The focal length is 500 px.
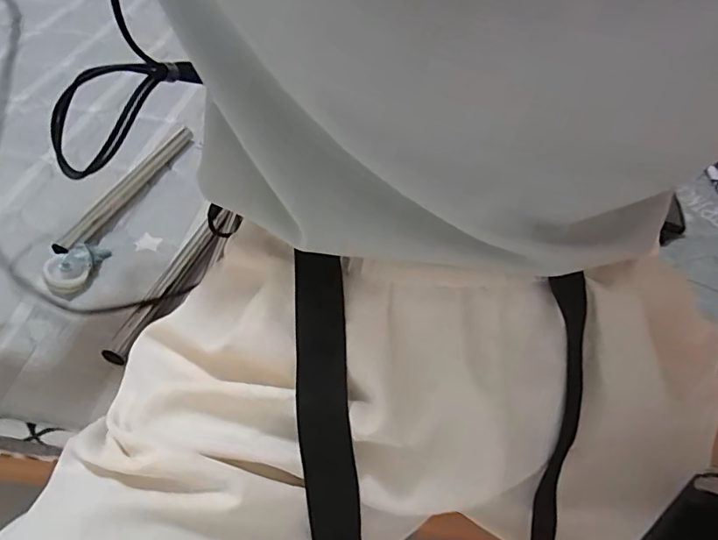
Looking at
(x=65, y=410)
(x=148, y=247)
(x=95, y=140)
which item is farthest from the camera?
(x=95, y=140)

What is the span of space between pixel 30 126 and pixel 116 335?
1.516 feet

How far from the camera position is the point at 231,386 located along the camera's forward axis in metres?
0.30

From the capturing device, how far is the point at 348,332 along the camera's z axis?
28.3 cm

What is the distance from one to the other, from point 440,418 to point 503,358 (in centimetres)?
4.9

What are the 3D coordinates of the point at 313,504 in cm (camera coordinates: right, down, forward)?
(-2.7, 13.9, 29.7)

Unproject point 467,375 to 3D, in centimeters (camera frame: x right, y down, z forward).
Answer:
(5.9, 5.8, 27.3)

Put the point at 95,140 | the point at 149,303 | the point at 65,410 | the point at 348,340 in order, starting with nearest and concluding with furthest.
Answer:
the point at 348,340, the point at 65,410, the point at 149,303, the point at 95,140

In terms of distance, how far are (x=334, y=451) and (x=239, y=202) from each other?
0.15 meters

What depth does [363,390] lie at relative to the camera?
280mm

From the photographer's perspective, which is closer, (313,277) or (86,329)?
(313,277)

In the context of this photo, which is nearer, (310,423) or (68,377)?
(310,423)

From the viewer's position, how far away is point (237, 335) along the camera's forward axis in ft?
0.98

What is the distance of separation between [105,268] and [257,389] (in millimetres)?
306

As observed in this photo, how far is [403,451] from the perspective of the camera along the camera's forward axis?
0.952 ft

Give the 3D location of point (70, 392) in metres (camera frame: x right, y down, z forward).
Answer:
(-0.246, 0.104, 0.427)

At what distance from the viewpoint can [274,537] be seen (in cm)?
29.7

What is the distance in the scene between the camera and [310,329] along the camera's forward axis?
11.42 inches

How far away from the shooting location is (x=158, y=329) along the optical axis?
1.177ft

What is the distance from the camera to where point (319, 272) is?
0.29m

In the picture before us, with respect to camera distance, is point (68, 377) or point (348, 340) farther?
point (68, 377)

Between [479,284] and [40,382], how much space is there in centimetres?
38.2

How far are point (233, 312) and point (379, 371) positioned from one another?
3.97 inches
